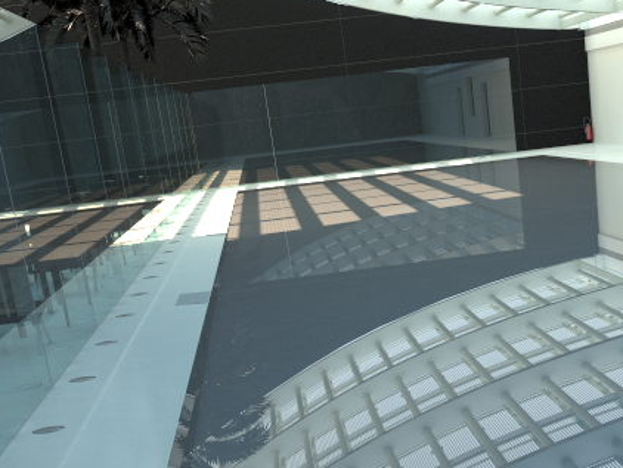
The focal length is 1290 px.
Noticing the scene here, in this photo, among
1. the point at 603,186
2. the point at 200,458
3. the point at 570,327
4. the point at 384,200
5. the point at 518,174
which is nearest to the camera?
the point at 200,458

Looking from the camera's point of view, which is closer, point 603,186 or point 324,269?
point 324,269

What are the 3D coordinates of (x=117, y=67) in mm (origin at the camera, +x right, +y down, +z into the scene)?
(-2620, -2169, 19344)

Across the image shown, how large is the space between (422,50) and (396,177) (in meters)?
7.08

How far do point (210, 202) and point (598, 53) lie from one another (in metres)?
13.5

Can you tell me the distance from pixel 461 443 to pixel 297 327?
191 inches

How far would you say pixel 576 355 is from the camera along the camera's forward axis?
8616 mm

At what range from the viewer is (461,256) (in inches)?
601

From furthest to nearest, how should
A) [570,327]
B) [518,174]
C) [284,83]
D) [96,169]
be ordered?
[284,83]
[518,174]
[96,169]
[570,327]

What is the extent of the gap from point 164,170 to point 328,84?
48.2ft

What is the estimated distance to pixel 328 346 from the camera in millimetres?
10230

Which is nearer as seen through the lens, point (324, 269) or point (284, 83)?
point (324, 269)

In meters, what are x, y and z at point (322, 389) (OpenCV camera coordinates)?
(0.06, 0.99, 8.58)

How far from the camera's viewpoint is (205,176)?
129ft

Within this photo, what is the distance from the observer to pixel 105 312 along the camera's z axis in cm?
1336

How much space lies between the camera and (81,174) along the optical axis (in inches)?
533

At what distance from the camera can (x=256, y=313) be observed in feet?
41.3

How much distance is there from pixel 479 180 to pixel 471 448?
2297cm

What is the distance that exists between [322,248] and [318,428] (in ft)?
35.3

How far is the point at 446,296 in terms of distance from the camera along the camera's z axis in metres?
12.2

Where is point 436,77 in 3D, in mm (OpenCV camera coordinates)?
(3632, -4363, 39216)

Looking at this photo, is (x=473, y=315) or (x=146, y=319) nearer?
(x=473, y=315)

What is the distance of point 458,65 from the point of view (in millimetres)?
39209
